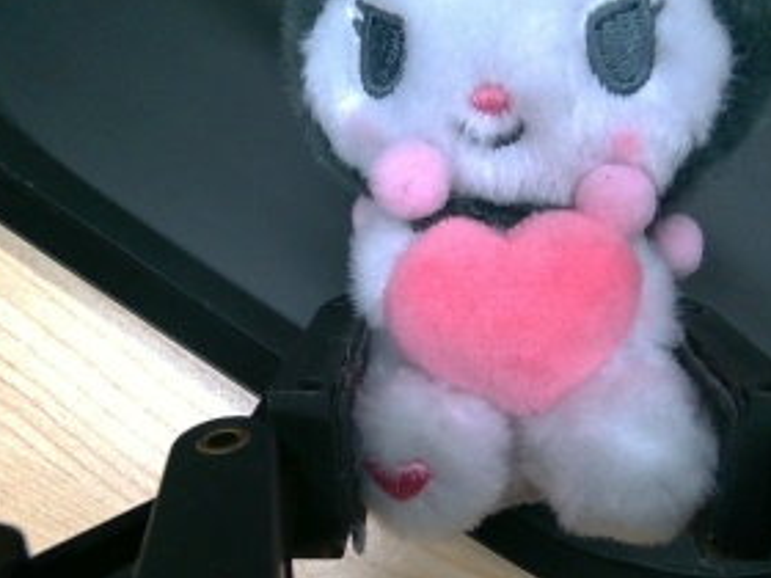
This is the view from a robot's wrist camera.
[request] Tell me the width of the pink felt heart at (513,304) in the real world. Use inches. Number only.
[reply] 0.9
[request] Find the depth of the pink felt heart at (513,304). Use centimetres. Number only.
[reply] 6.0
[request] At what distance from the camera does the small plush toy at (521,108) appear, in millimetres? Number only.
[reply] 63
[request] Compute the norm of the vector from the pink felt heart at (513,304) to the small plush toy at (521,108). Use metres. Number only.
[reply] 0.021
